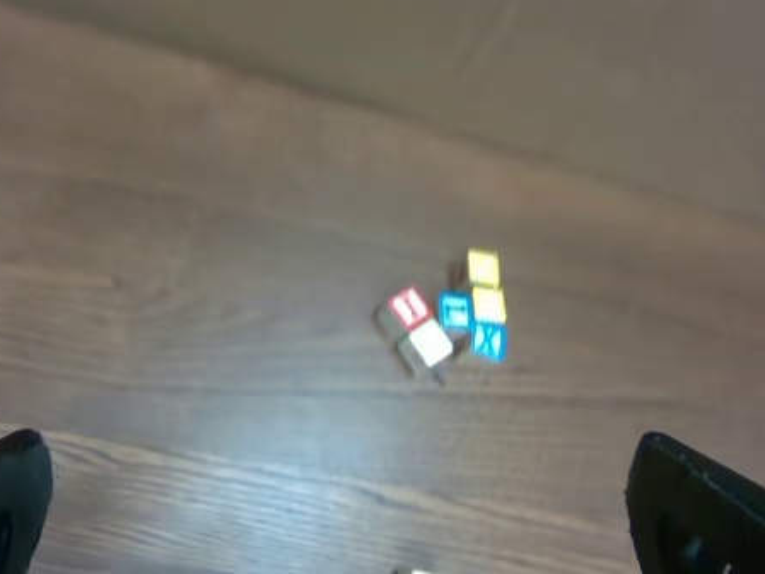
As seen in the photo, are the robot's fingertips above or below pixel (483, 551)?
above
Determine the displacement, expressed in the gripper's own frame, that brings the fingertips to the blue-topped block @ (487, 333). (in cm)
13.2 cm to the right / 18.7 cm down / 33.1 cm forward
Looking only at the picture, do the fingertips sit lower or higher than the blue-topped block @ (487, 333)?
lower
